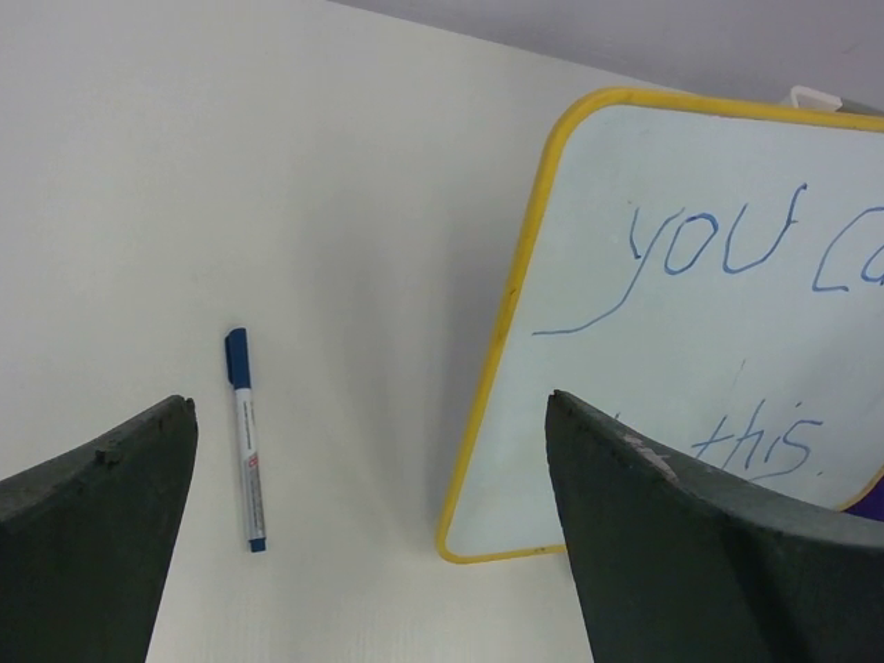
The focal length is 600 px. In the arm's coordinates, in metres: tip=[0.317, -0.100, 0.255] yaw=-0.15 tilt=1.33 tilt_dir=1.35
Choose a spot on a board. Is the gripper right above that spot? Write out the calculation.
Board: pixel (727, 303)
Spot straight below the gripper: (267, 527)
Error right in the picture: about 0.204 m
Error up in the picture: about 0.091 m
Picture right, in the arm's axes = (cos(yaw), sin(yaw)) = (cos(-0.15), sin(-0.15)) = (0.989, -0.149)
Picture up, in the arm's axes = (-sin(yaw), cos(yaw)) = (0.149, 0.989)
Move = error right * picture right + error up * picture up = 0.204 * (0.989, -0.149) + 0.091 * (0.149, 0.989) = (0.215, 0.060) m
Target = tip + move = (0.317, -0.100) + (0.215, 0.060) = (0.532, -0.040) m
Length of the move = sqrt(0.215^2 + 0.060^2) = 0.223 m
Lined up (within 0.02 m)? 0.223 >= 0.02, so no
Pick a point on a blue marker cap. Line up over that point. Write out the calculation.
Blue marker cap: pixel (235, 341)
Spot straight below the gripper: (267, 527)
Error right in the picture: about -0.030 m
Error up in the picture: about 0.116 m
Picture right, in the arm's axes = (cos(yaw), sin(yaw)) = (cos(-0.15), sin(-0.15)) = (0.989, -0.149)
Picture up, in the arm's axes = (-sin(yaw), cos(yaw)) = (0.149, 0.989)
Move = error right * picture right + error up * picture up = -0.030 * (0.989, -0.149) + 0.116 * (0.149, 0.989) = (-0.012, 0.119) m
Target = tip + move = (0.317, -0.100) + (-0.012, 0.119) = (0.305, 0.019) m
Length of the move = sqrt((-0.012)^2 + 0.119^2) = 0.120 m
Lined up already (within 0.02 m)? 0.120 >= 0.02, so no
